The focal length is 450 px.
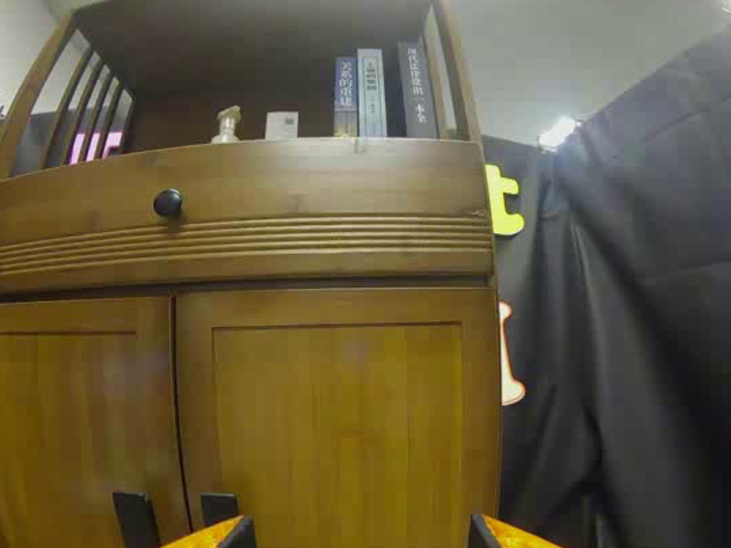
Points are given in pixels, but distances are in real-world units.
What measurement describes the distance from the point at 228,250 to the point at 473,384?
24.5 centimetres

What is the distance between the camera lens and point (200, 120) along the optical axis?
0.797 metres

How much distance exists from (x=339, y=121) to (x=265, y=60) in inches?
12.54

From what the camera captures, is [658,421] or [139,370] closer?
[139,370]

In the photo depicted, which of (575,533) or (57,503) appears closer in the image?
(57,503)

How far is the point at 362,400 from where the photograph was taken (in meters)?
0.339

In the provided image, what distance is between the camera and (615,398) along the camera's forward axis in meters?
0.901

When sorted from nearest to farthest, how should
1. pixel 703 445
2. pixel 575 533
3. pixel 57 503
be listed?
pixel 57 503
pixel 703 445
pixel 575 533

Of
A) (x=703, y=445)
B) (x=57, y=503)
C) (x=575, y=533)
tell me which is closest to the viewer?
(x=57, y=503)

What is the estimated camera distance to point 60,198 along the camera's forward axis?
0.359 m

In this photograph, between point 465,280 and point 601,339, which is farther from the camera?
point 601,339

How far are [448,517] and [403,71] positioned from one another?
0.641m

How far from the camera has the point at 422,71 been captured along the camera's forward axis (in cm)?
57.7

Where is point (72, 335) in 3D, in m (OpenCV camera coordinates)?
(-0.269, 0.053, 0.331)

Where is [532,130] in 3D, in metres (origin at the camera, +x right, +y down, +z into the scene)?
(0.577, -0.592, 1.388)

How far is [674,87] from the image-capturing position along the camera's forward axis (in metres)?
0.779

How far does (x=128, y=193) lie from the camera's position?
366mm

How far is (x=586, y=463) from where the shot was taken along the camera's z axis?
0.925 meters

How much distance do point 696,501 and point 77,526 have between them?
1.095 meters

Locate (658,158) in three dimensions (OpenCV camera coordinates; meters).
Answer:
(0.706, -0.356, 0.860)

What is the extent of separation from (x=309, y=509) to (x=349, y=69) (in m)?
0.641

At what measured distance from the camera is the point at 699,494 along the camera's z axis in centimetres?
61.3

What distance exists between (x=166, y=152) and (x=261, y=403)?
11.13 inches
